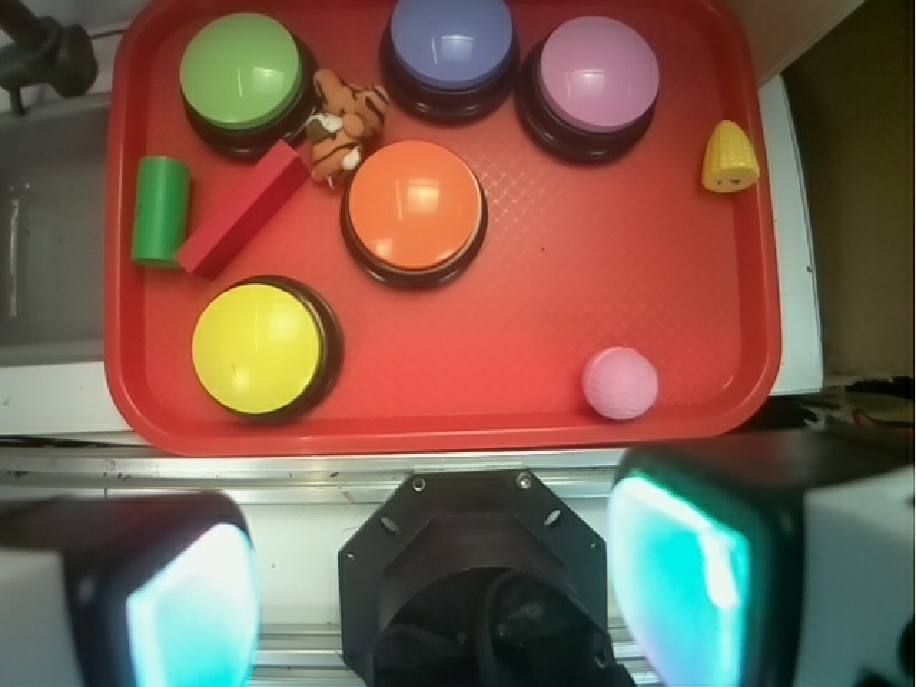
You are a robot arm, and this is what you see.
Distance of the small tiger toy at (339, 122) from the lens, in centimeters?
The z-distance from the camera to the small tiger toy at (339, 122) is 25.8 centimeters.
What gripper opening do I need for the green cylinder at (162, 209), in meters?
The breadth of the green cylinder at (162, 209) is about 0.027 meters.
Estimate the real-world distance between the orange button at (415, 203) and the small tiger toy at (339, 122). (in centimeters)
Measured point to point, the orange button at (415, 203) and the small tiger toy at (339, 122) are 6.4 centimeters apart.
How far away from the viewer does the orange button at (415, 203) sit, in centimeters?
Looking through the camera, the orange button at (415, 203) is about 25.2 centimeters away.
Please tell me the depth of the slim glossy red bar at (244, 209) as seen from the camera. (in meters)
Looking through the camera, the slim glossy red bar at (244, 209) is about 0.257 meters away.
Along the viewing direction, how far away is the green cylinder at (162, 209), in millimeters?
The estimated depth of the green cylinder at (162, 209) from the camera is 258 millimeters.
